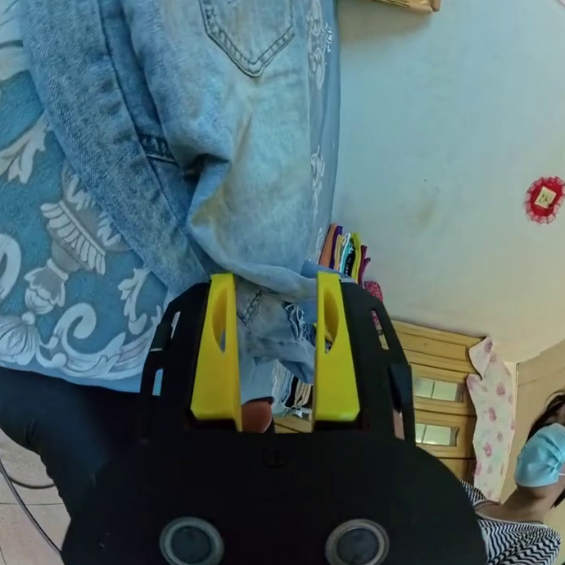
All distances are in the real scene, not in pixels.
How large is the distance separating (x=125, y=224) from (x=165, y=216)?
0.082ft

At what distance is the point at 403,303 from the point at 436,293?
265 mm

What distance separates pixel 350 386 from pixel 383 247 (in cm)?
128.6

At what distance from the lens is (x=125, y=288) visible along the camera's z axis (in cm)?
10.5

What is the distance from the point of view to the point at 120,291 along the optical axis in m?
0.103

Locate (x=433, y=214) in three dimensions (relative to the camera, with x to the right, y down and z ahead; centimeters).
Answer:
(71.4, -31.7, 92.3)

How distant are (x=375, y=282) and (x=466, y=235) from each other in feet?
2.191

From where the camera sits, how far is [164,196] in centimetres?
10.9

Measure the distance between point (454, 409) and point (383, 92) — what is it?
86.63 inches

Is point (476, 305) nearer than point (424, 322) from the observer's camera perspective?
Yes

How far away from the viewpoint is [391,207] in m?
0.985

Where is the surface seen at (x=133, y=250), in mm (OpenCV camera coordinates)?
(-78, -17, 106)

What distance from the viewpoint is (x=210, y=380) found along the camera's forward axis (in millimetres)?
70

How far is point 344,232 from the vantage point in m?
1.219

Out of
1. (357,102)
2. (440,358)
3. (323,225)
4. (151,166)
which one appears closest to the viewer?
(151,166)

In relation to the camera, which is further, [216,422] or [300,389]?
[300,389]

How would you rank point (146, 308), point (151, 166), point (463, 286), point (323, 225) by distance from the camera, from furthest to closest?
point (463, 286) → point (323, 225) → point (146, 308) → point (151, 166)

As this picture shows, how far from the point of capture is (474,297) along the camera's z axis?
1213 millimetres

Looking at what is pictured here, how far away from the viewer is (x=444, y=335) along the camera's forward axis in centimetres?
157.8

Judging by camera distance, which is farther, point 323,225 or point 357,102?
point 323,225

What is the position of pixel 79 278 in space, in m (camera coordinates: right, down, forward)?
(-0.091, -0.002, 0.078)

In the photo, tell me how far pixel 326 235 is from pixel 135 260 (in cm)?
105.2

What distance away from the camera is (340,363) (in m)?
0.076
